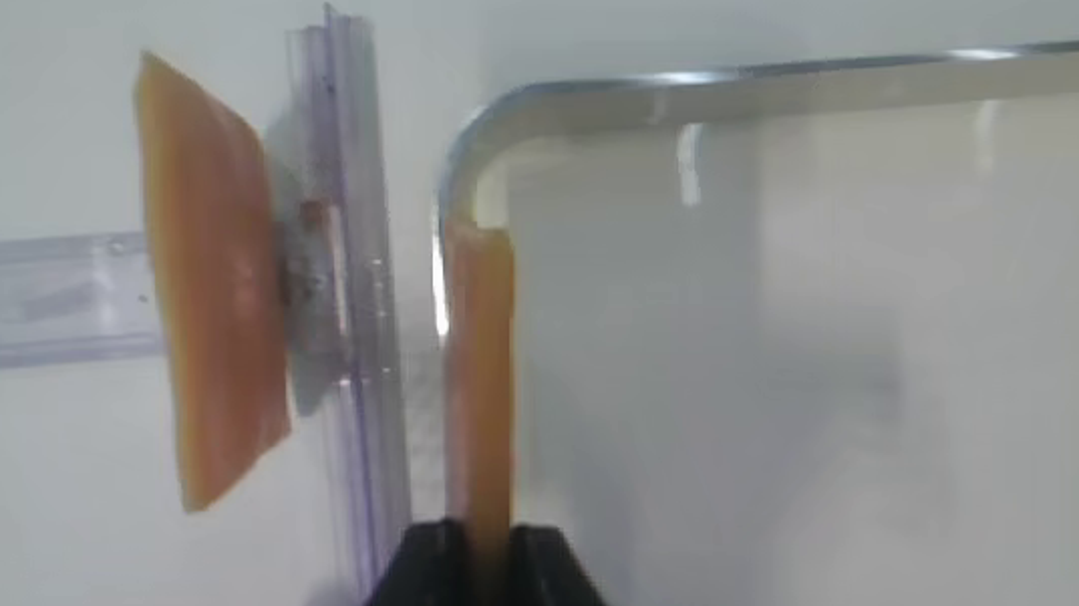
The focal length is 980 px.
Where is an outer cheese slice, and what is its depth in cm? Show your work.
Position in the image: (210, 236)
Endpoints: (189, 79), (243, 472)
Apparent size = √((243 - 189)² + (472 - 79)²) = 397 px
True size ≈ 8.0 cm
Depth = focal length × true size / apparent size = 980 × 8.0 / 397 = 19.7 cm
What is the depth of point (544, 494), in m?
0.28
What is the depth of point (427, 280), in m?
0.27
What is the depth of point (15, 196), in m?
0.27
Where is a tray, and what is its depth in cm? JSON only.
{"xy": [820, 290], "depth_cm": 27.4}
